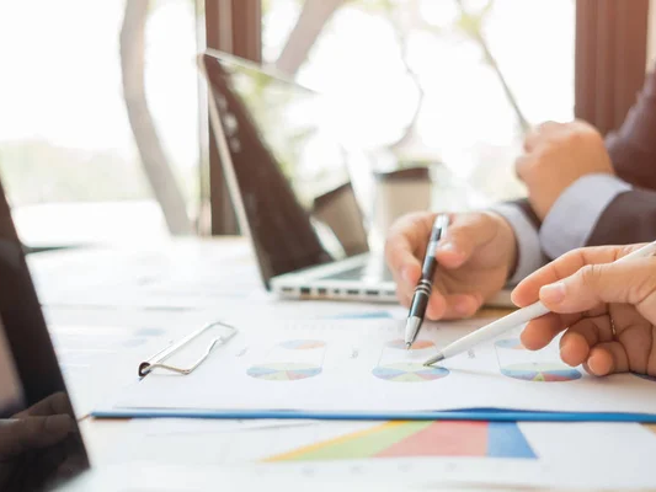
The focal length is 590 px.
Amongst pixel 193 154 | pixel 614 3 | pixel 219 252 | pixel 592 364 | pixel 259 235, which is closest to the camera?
pixel 592 364

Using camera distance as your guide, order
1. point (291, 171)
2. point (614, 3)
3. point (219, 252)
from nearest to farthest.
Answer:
1. point (291, 171)
2. point (219, 252)
3. point (614, 3)

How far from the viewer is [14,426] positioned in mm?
247

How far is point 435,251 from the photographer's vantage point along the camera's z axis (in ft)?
1.82

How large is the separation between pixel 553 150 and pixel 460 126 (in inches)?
31.2

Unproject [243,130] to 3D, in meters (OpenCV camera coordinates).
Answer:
(-0.10, -0.14, 0.73)

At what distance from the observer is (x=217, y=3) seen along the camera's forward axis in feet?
4.72

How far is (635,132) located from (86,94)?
4.09 feet

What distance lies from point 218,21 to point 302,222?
33.3 inches

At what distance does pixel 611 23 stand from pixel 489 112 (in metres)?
0.32

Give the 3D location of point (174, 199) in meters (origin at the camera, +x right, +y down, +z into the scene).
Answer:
(-0.42, -0.13, 1.62)

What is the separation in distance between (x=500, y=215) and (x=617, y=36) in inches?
33.9

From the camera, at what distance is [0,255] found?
250 mm

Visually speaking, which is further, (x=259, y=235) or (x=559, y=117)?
(x=559, y=117)

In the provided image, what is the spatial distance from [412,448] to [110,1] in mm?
1581

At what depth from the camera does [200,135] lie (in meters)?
1.50

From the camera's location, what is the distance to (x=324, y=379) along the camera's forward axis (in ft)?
1.24

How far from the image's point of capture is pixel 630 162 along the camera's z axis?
92 centimetres

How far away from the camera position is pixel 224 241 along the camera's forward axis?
50.7 inches

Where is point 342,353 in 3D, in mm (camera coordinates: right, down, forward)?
(11, 79, 434)

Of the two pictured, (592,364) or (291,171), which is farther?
(291,171)

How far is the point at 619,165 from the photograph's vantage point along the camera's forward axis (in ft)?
3.03

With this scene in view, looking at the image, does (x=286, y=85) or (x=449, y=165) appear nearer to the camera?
(x=286, y=85)
